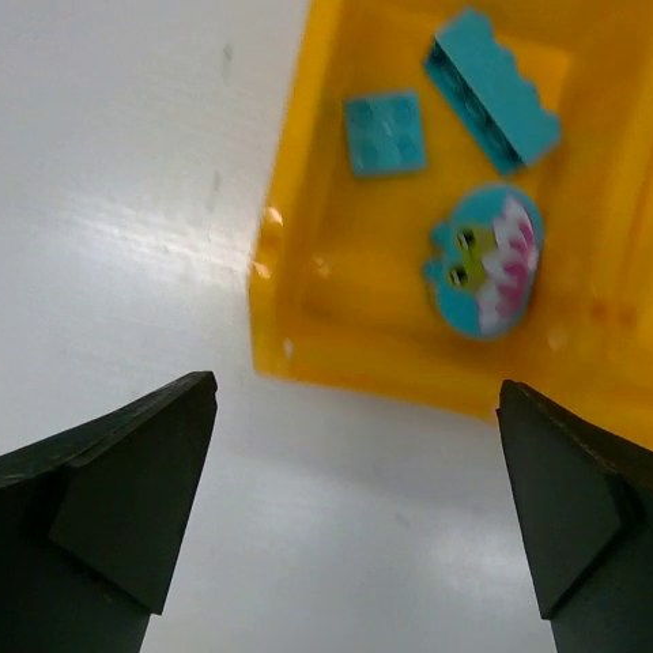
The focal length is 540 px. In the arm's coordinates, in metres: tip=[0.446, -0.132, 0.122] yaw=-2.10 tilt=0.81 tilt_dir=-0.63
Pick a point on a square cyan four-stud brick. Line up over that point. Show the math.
Square cyan four-stud brick: pixel (382, 123)
Where the gripper would land: (345, 361)
Error right in the picture ≈ 0.017 m
Error up in the picture ≈ 0.099 m
Picture right, in the arm's axes = (cos(yaw), sin(yaw)) = (cos(-2.10), sin(-2.10)) = (-0.505, -0.863)
Picture up, in the arm's axes = (-sin(yaw), cos(yaw)) = (0.863, -0.505)
Move = error right · picture right + error up · picture up = 0.017 · (-0.505, -0.863) + 0.099 · (0.863, -0.505) = (0.077, -0.065) m
Target = tip + move = (0.446, -0.132) + (0.077, -0.065) = (0.523, -0.197) m
Distance to move = √(0.077² + (-0.065)²) = 0.101 m
Already lined up (within 0.02 m)? 0.101 ≥ 0.02, so no
